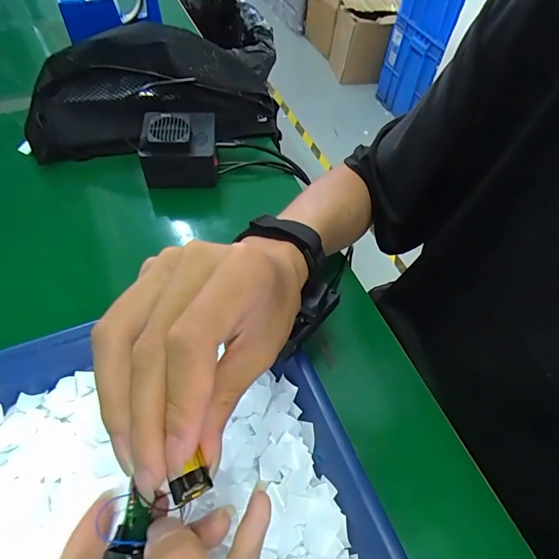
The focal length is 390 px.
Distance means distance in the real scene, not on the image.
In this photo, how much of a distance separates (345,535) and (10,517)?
0.210 m

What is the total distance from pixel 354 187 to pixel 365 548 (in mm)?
276

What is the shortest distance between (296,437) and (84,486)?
14.3cm

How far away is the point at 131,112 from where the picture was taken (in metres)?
0.441

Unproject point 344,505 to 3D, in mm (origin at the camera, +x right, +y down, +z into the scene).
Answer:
(42, 146, 252)

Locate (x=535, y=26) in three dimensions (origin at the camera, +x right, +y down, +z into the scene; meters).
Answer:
(0.135, -0.134, 0.207)

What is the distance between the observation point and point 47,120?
0.425m

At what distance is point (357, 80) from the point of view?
1.912 metres

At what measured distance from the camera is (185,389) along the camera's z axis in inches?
5.49

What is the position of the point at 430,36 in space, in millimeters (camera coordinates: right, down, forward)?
(599, -967, 1558)

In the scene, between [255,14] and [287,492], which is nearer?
[287,492]

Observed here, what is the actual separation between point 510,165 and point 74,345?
0.324 meters

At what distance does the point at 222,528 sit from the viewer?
0.532 feet

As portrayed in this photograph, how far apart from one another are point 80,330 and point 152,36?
350mm

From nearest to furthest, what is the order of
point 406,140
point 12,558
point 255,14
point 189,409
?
point 189,409 < point 12,558 < point 406,140 < point 255,14

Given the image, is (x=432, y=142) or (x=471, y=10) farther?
(x=471, y=10)

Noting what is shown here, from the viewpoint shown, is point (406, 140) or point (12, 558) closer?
point (12, 558)

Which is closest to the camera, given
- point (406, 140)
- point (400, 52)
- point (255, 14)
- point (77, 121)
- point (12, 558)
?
point (12, 558)

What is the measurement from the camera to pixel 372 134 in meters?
1.805

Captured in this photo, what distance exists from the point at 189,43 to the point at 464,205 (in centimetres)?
39.9

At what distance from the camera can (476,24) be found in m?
0.243

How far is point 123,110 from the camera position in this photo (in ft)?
1.448

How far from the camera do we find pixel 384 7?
2.115 meters
